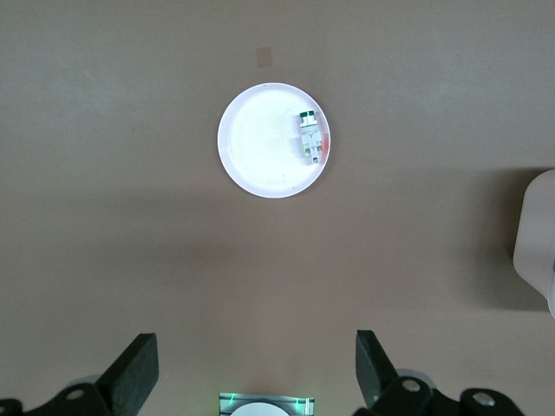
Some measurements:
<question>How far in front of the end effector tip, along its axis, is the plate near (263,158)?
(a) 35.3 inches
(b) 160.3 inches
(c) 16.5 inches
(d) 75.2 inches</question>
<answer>(c) 16.5 inches</answer>
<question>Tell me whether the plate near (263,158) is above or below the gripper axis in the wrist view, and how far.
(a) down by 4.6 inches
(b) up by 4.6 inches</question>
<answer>(b) up by 4.6 inches</answer>
